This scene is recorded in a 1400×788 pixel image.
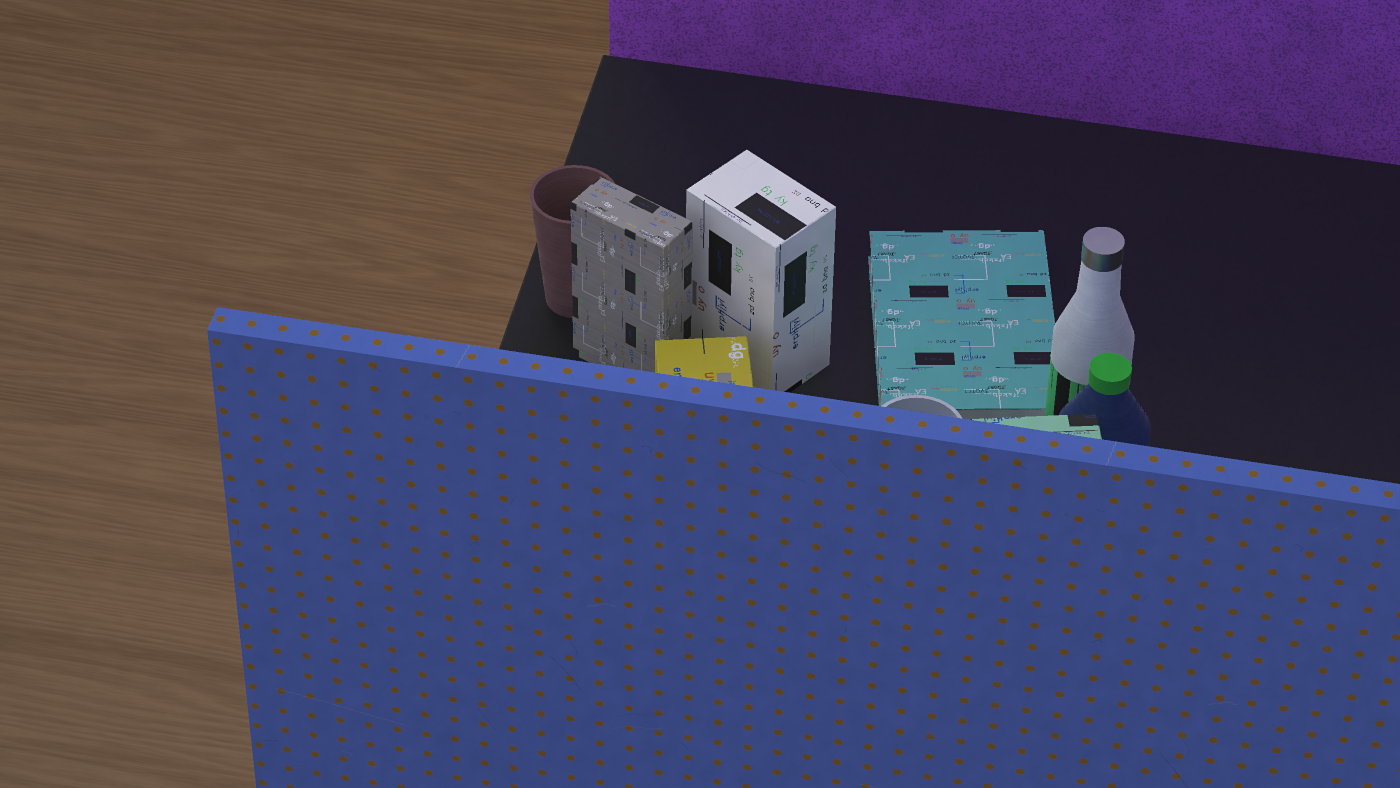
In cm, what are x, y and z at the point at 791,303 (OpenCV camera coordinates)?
(6.9, -6.8, 299.5)

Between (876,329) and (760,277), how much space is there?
162 mm

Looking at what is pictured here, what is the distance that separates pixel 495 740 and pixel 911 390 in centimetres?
65.4

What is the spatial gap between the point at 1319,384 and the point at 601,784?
32.97 inches

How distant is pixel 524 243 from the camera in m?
4.520

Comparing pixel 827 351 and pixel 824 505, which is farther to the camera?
pixel 827 351

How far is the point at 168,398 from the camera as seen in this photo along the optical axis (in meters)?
4.333

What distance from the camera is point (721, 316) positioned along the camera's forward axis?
3038mm

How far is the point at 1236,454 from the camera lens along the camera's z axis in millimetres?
3019

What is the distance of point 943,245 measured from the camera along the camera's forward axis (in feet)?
10.315

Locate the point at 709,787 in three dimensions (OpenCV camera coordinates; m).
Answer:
(0.006, 0.246, 2.470)

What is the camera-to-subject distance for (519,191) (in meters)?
4.585

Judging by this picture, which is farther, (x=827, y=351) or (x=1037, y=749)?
(x=827, y=351)

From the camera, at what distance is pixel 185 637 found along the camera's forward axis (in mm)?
4080

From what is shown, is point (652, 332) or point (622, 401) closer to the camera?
point (622, 401)

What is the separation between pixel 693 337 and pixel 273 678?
0.690 metres

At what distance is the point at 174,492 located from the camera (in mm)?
4230

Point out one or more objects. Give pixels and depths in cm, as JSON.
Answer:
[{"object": "book", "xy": [963, 319], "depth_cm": 308.2}]
